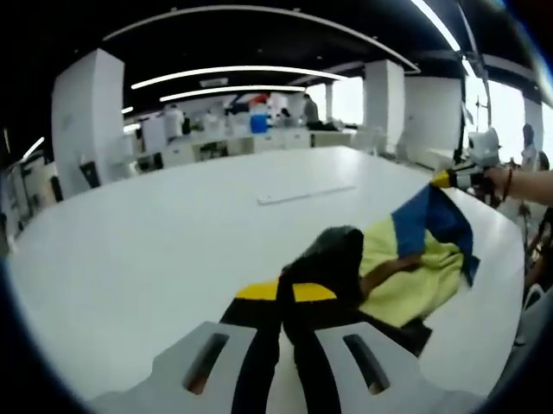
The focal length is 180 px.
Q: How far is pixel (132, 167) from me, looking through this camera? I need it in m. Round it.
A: 2.08 m
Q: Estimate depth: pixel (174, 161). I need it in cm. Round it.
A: 191 cm
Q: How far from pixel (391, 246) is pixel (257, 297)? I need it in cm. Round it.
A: 24 cm
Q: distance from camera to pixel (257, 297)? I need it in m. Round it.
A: 0.09 m
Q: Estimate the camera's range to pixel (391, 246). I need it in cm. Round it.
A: 24 cm
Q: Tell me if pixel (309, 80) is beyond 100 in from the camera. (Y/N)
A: Y
